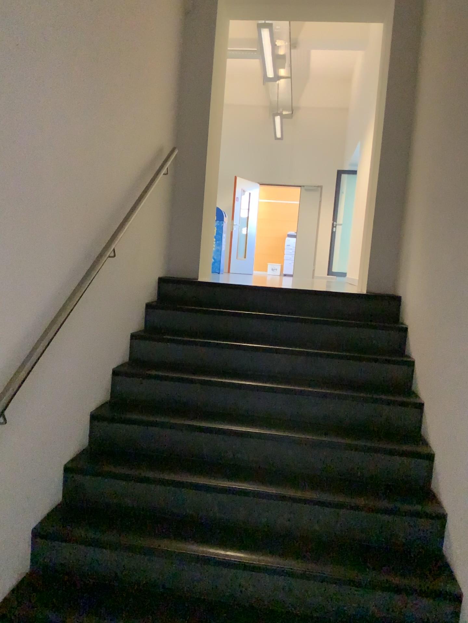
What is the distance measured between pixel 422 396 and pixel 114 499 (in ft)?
5.21

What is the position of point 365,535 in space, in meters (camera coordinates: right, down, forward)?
(0.55, 0.97, 2.16)

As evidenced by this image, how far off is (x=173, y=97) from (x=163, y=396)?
210cm

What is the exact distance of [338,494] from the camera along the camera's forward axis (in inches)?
89.6

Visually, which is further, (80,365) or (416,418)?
(416,418)

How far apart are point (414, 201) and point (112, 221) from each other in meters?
1.84

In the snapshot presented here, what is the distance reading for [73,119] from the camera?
209cm

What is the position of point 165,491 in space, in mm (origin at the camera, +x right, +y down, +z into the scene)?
(-298, 830, 2295)

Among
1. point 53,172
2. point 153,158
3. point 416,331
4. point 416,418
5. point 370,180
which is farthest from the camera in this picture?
point 370,180

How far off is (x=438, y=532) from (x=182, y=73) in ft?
10.7

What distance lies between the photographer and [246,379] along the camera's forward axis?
2.90 metres

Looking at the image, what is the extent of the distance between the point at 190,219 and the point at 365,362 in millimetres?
1746

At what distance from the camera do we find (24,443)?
1.92 meters

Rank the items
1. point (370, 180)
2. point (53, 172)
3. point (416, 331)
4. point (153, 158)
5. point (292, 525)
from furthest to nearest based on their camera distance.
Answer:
point (370, 180)
point (153, 158)
point (416, 331)
point (292, 525)
point (53, 172)

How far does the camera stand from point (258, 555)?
2025mm

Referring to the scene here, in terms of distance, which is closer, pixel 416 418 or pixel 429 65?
pixel 416 418

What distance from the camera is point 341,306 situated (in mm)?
3377

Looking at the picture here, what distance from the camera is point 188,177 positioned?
387cm

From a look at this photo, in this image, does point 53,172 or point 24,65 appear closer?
point 24,65

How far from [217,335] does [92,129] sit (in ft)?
4.72

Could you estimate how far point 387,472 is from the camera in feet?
7.79

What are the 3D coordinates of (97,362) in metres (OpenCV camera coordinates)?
(-0.69, 0.30, 2.63)

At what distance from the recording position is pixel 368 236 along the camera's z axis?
3725 millimetres
